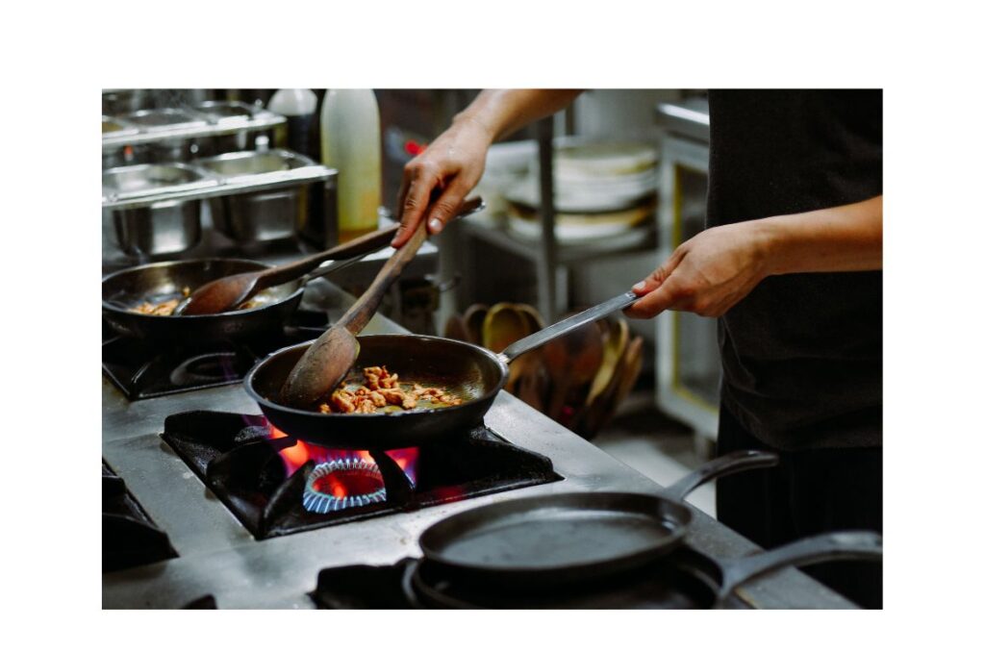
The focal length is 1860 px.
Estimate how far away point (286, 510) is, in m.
1.692
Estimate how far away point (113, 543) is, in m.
1.638
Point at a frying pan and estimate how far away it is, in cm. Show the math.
Position in the image: (647, 583)
Endpoints: (411, 603), (879, 556)
Size in pixels = √((879 - 411)² + (603 - 556)²) = 470 px
Physical size ≈ 39.7 cm
Depth = focal length × physical size / size in pixels = 1860 × 39.7 / 470 = 157.1 cm
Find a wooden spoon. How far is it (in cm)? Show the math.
Position in the image: (275, 276)
Endpoints: (174, 312), (399, 225)
Size in pixels = √((399 - 174)² + (312 - 225)²) = 241 px
Physical size ≈ 26.8 cm
Depth = focal length × physical size / size in pixels = 1860 × 26.8 / 241 = 206.8 cm
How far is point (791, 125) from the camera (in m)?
1.905
